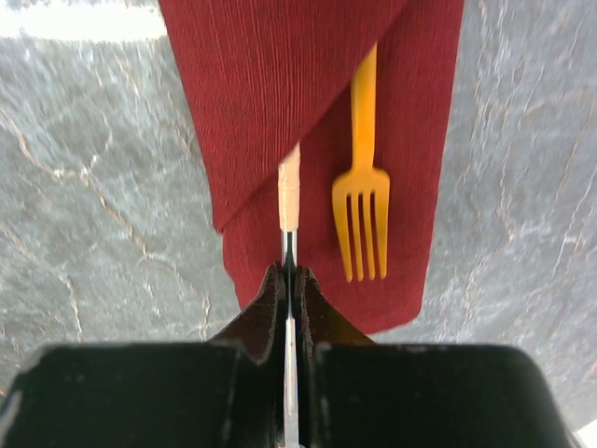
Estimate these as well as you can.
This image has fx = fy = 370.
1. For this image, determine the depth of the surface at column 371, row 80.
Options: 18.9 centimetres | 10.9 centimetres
10.9 centimetres
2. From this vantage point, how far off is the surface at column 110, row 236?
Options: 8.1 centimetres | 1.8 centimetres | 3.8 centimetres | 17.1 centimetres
17.1 centimetres
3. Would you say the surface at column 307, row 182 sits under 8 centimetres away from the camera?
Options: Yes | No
No
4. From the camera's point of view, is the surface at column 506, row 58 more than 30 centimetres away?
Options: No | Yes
No
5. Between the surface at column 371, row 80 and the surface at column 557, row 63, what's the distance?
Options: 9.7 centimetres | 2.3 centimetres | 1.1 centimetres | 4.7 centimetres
9.7 centimetres
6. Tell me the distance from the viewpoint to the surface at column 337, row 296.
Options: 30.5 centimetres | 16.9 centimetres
16.9 centimetres
